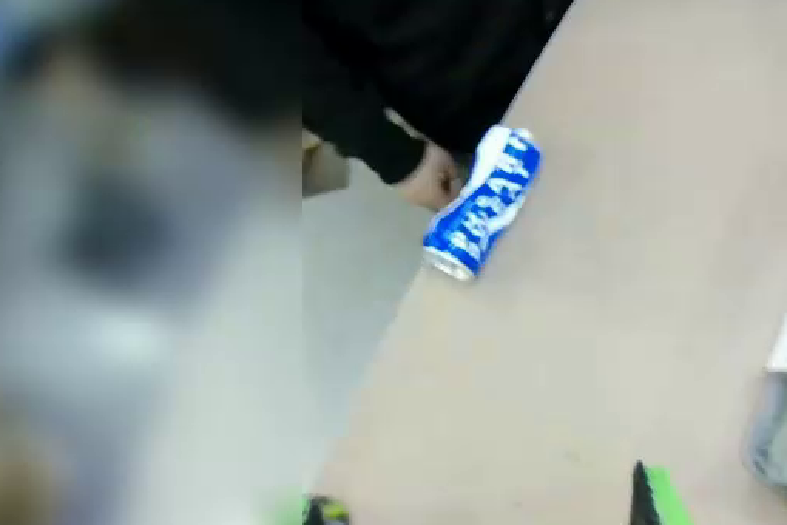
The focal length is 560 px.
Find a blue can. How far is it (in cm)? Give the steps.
Position in the image: (482, 204)
Edge pixels: (464, 188), (514, 219)
Size in the image = √((514 - 464)² + (219 - 188)²) = 59 px
Actual size ≈ 5.0 cm
Depth = focal length · actual size / size in the image = 560 · 5.0 / 59 = 47.5 cm
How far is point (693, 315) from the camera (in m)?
0.422
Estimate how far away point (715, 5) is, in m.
0.467
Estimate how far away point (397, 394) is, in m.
0.479
